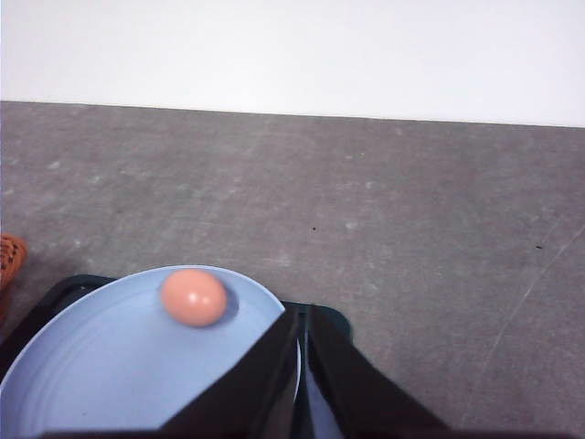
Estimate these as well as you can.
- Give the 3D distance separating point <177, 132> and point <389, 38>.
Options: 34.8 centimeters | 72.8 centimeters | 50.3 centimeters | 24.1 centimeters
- 34.8 centimeters
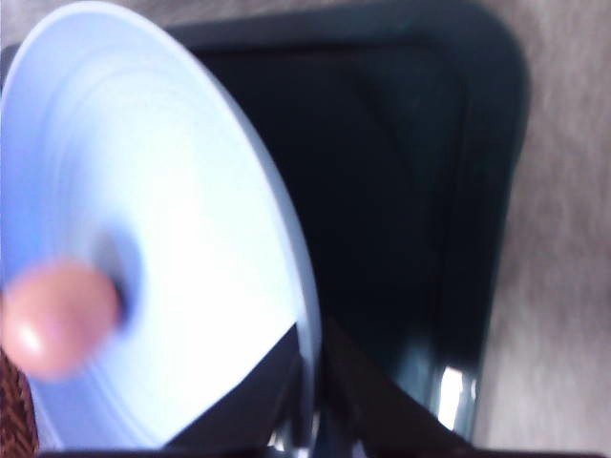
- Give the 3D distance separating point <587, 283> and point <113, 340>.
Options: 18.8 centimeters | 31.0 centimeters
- 18.8 centimeters
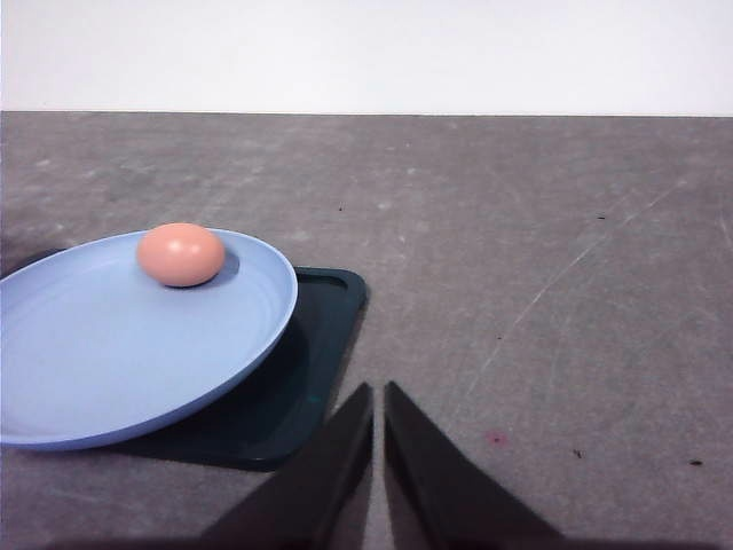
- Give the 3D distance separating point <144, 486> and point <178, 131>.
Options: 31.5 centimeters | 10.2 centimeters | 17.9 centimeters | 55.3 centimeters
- 55.3 centimeters
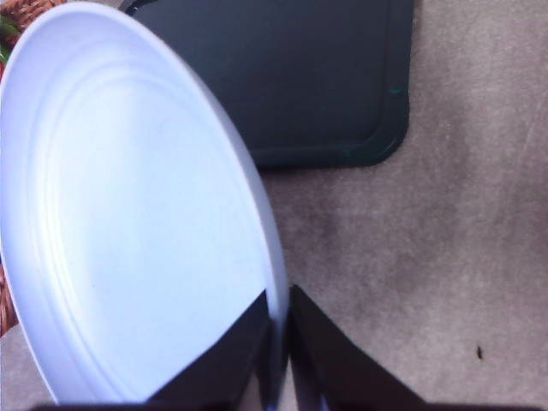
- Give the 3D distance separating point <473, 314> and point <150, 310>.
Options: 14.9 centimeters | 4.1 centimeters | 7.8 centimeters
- 14.9 centimeters
